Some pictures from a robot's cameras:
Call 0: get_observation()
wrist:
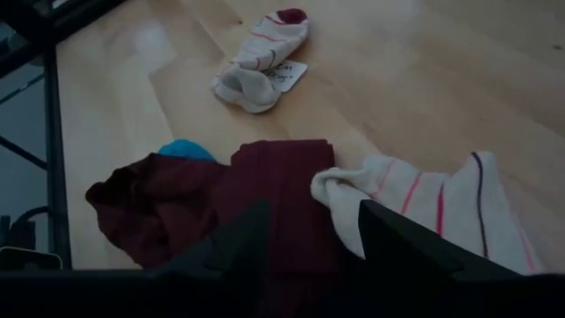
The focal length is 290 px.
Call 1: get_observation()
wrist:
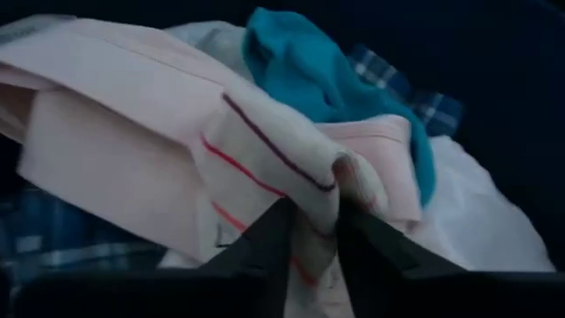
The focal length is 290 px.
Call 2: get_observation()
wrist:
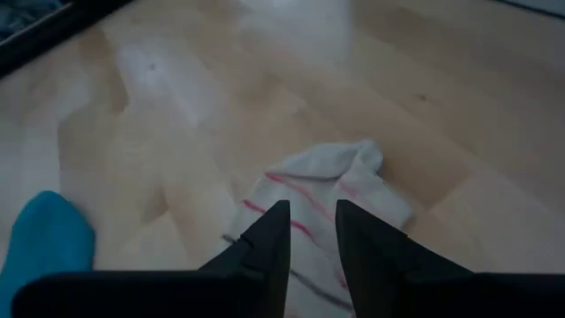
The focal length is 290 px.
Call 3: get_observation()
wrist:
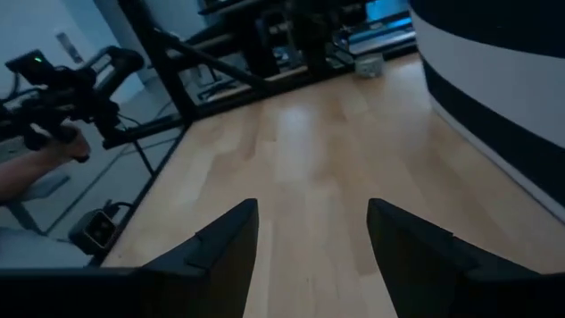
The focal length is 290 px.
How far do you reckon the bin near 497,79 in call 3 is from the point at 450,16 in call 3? Just about 71 mm.
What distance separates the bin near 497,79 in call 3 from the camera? It's roughly 224 mm from the lens.
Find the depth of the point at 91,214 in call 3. 413 mm or so.
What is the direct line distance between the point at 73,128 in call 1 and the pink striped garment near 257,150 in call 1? My estimate is 93 mm.
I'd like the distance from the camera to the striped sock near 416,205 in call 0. About 161 mm from the camera.
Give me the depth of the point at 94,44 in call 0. Roughly 432 mm from the viewpoint.
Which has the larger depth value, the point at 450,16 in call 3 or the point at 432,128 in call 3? The point at 432,128 in call 3, it's more distant.
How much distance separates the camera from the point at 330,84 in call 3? Close to 697 mm.
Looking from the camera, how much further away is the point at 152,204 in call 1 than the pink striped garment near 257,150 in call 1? The point at 152,204 in call 1 sits 29 mm further back.
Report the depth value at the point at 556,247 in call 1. It's 215 mm away.
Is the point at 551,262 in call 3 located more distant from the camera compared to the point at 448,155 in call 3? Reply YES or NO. NO.
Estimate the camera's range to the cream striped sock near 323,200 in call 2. 178 mm, roughly.
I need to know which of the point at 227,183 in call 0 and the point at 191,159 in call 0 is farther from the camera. The point at 191,159 in call 0 is more distant.
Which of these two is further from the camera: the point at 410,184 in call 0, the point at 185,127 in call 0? The point at 185,127 in call 0, I'd say.
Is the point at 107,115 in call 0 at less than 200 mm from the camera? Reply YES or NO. NO.
